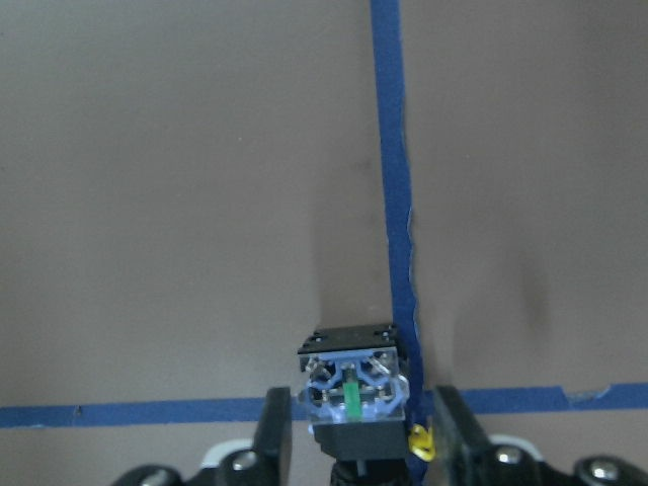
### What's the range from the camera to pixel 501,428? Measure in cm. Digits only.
17.3

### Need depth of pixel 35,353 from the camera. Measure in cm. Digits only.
19.7

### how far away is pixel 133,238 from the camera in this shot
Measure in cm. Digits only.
18.4

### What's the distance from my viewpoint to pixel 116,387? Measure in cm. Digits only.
19.3

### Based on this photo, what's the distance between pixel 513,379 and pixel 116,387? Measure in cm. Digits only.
15.6

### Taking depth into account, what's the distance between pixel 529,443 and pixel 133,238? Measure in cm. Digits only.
16.9

